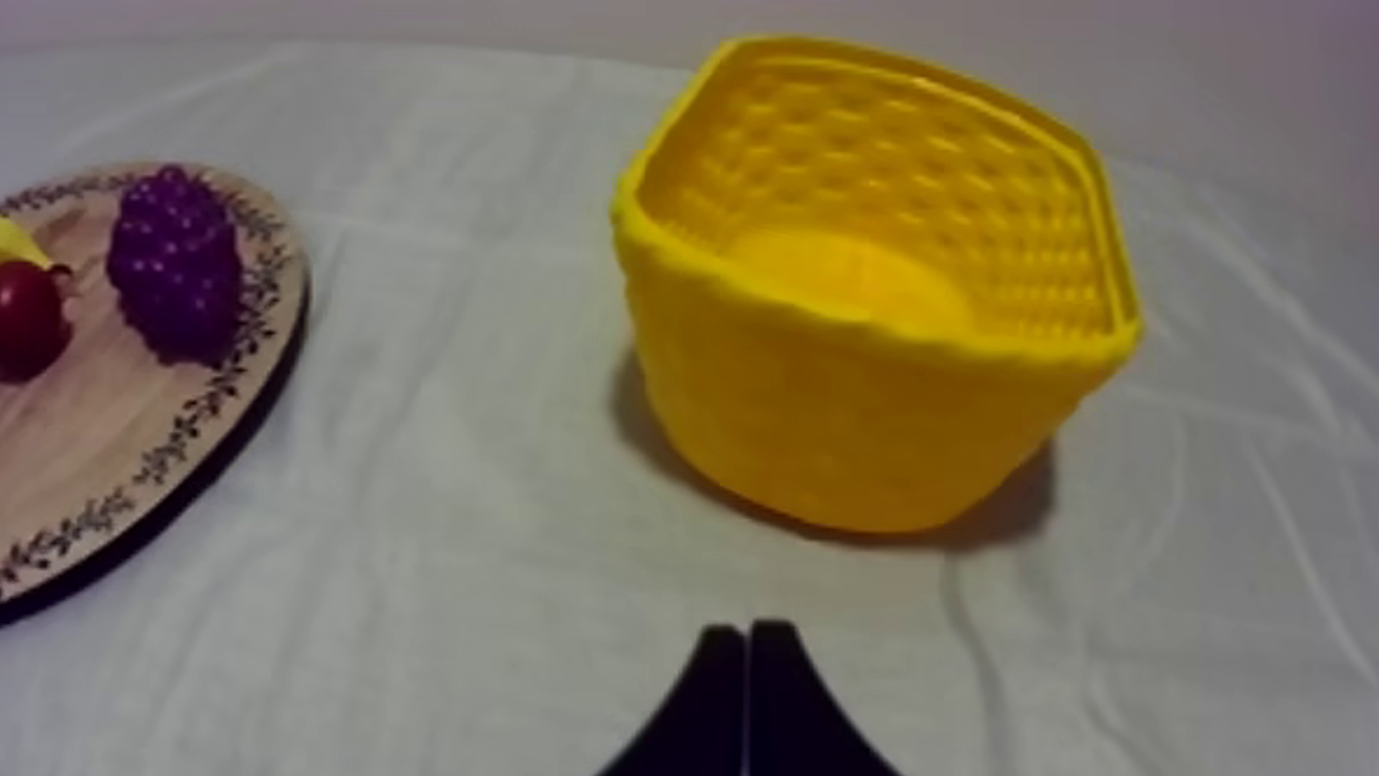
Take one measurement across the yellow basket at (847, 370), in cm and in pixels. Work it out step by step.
True size ≈ 16.3 cm
Edge pixels: (626, 171), (1080, 398)
Size in pixels = √((1080 − 626)² + (398 − 171)²) = 508 px
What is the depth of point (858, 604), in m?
0.314
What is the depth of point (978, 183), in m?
0.428
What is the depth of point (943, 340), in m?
0.252
